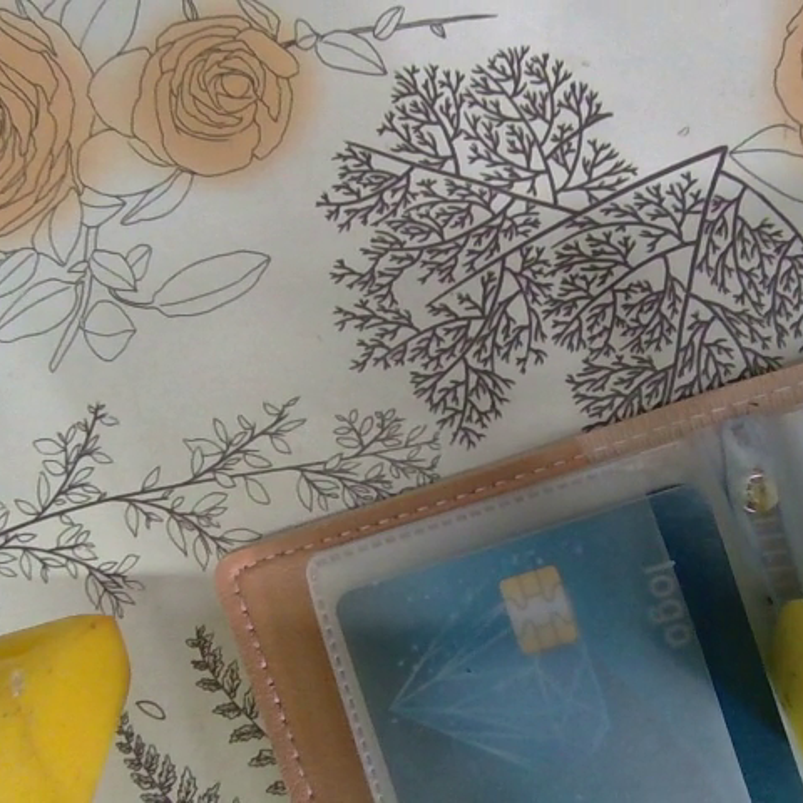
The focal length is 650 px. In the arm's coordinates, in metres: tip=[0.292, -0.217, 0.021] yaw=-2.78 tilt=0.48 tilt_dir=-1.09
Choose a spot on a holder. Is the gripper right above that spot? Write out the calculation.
Holder: pixel (255, 586)
Going straight down, the gripper lands at: (448, 641)
Error right in the picture: about -0.031 m
Error up in the picture: about 0.006 m
Picture right, in the arm's axes = (cos(yaw), sin(yaw)) = (cos(-2.78), sin(-2.78)) = (-0.935, -0.354)
Picture up, in the arm's axes = (-sin(yaw), cos(yaw)) = (0.354, -0.935)
Move = error right * picture right + error up * picture up = -0.031 * (-0.935, -0.354) + 0.006 * (0.354, -0.935) = (0.031, 0.005) m
New position = tip + move = (0.292, -0.217) + (0.031, 0.005) = (0.323, -0.212) m
Length of the move = sqrt(0.031^2 + 0.005^2) = 0.031 m
Lined up (within 0.02 m)? 0.031 >= 0.02, so no
